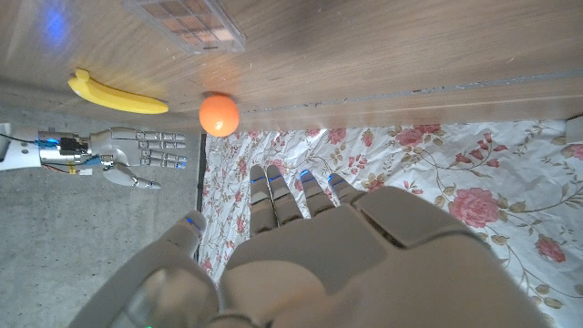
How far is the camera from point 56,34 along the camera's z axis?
224 mm

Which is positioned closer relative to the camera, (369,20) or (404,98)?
(369,20)

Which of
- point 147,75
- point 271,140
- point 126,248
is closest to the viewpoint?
point 147,75

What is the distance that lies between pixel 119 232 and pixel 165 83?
0.844 metres

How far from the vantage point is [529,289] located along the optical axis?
1.315 ft

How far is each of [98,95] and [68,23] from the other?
8.29 inches

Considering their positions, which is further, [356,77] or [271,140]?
[271,140]

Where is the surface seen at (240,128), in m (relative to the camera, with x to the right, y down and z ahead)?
(-0.186, -0.146, 0.811)

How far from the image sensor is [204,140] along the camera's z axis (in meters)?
1.110

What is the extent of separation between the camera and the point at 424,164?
20.06 inches

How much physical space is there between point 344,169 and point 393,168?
138 millimetres

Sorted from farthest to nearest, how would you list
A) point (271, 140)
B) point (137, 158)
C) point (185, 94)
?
point (271, 140) > point (137, 158) > point (185, 94)

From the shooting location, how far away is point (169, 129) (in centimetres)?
98.6

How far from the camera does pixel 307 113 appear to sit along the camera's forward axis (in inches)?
19.64

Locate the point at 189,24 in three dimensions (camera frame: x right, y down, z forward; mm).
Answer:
(-85, -116, 178)

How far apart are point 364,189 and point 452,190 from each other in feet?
0.648

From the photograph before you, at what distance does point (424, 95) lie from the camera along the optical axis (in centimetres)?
32.9

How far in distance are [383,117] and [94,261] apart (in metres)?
1.164

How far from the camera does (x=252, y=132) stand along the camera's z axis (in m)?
0.888

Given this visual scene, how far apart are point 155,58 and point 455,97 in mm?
447

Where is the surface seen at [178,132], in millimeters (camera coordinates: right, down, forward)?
(-585, -179, 1095)

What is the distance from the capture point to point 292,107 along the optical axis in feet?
1.460

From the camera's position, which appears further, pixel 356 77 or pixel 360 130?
pixel 360 130
